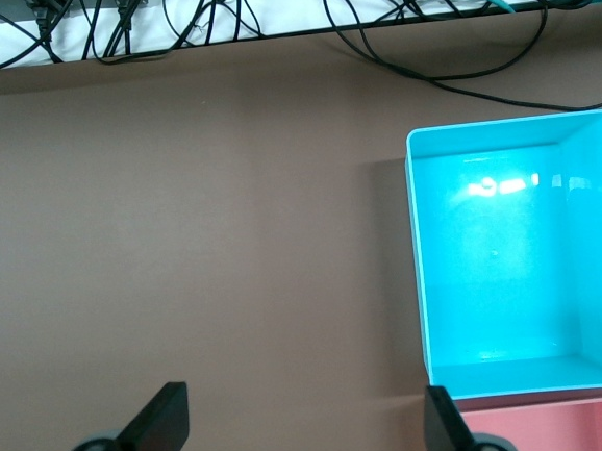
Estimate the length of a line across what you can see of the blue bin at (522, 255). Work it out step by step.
Real size ≈ 31.9 cm
Edges: (508, 120), (535, 390)
Apparent size = √((535 − 508)² + (390 − 120)²) = 271 px
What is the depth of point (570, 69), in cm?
56.7
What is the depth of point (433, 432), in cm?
13.2
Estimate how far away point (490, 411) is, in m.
0.465
